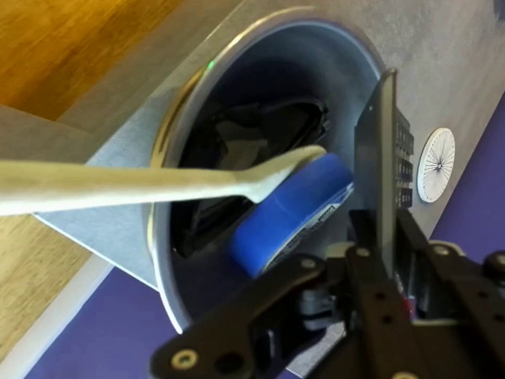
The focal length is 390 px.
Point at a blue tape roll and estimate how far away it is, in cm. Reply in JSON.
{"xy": [295, 210], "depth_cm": 20.7}
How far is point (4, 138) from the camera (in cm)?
26.8
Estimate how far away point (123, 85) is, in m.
0.243
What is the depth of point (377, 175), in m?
0.146
